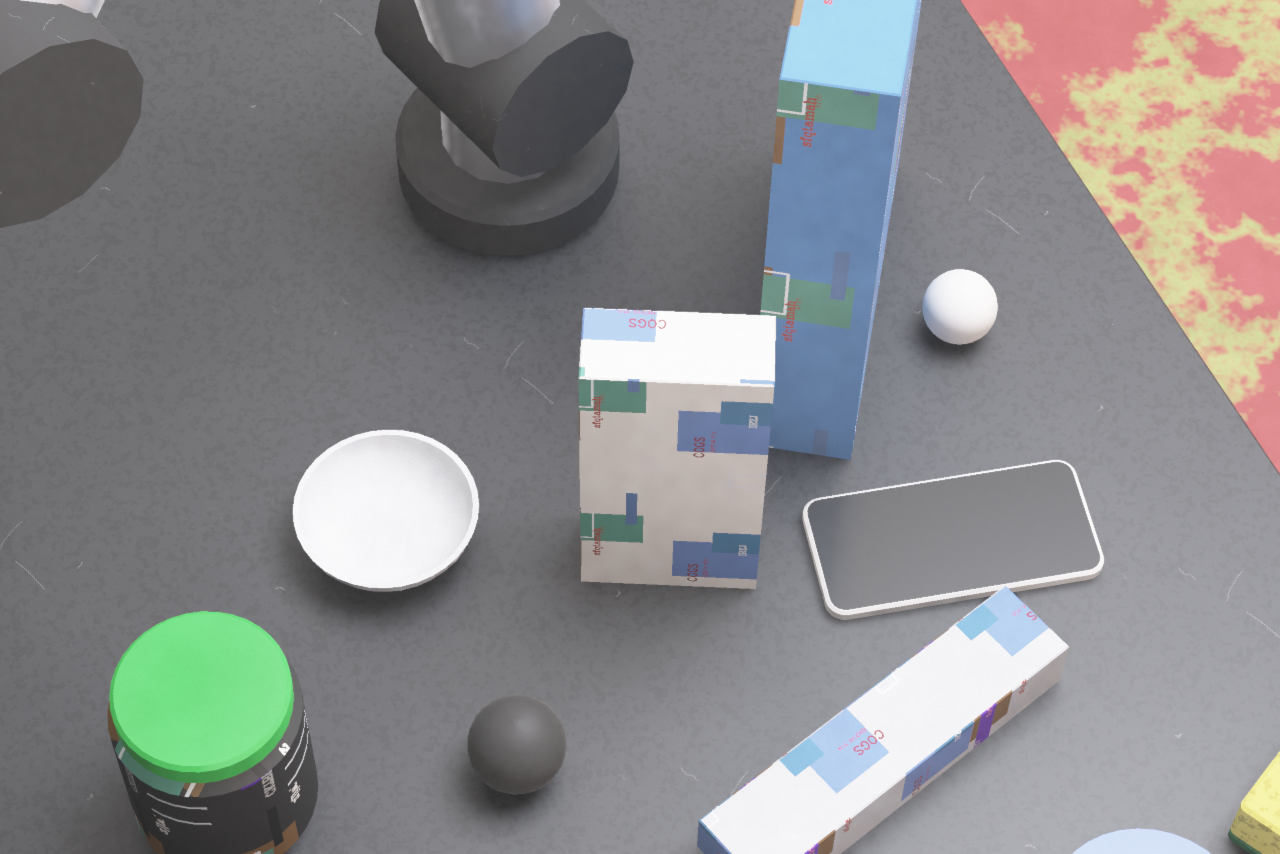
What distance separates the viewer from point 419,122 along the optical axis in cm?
155.8

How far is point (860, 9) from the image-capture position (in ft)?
4.14

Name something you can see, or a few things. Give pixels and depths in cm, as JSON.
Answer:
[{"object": "ball", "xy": [960, 306], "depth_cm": 149.3}]

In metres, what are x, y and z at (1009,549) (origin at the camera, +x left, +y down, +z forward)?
(-0.188, 0.062, 1.445)

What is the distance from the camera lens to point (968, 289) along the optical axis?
149.5cm

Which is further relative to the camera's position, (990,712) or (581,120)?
(581,120)

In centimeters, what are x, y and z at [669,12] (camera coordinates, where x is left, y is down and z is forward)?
(-1.7, -24.1, 165.0)

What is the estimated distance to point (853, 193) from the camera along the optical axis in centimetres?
129.7

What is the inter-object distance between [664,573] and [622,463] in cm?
10.4

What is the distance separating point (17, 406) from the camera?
4.905ft

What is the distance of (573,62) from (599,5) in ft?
0.68

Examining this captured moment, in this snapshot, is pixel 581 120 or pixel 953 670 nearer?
pixel 953 670

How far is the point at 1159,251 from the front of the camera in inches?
103.37

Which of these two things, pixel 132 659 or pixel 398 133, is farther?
pixel 398 133

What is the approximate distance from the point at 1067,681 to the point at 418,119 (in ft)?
1.54

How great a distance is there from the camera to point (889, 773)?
52.91 inches

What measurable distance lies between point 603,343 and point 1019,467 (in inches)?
11.11

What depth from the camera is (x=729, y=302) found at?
153.7 cm
